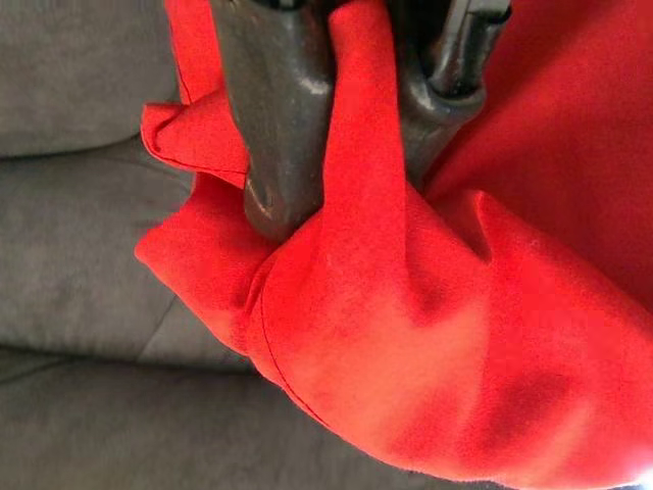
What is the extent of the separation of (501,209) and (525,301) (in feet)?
0.06

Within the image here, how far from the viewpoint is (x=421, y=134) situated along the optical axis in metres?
0.06

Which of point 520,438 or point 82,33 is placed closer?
point 520,438

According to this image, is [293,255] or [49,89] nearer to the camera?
[293,255]

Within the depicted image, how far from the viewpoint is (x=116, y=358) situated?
462mm

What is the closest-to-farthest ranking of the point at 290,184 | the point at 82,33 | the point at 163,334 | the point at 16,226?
the point at 290,184 → the point at 82,33 → the point at 16,226 → the point at 163,334

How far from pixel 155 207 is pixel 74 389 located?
0.695 feet

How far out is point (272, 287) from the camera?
0.240 feet

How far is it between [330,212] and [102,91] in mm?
458

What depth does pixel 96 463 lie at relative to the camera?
1.319 feet

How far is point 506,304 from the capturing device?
74mm

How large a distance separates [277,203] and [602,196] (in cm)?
7.7

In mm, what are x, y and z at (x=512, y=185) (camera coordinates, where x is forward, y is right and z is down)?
(96, 44, -14)

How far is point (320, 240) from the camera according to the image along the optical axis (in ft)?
0.20

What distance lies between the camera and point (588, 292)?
0.253 feet

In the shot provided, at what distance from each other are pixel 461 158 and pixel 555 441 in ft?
0.20

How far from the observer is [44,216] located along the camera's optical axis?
0.42 metres

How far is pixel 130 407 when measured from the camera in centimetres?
43.1

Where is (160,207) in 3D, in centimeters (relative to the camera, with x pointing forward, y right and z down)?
(48.2, -20.2, -4.3)

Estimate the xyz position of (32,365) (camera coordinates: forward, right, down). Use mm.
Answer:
(410, -305, 125)

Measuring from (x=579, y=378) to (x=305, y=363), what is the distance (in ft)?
0.17

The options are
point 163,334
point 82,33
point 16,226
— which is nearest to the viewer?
point 82,33

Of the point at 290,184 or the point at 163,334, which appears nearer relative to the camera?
the point at 290,184
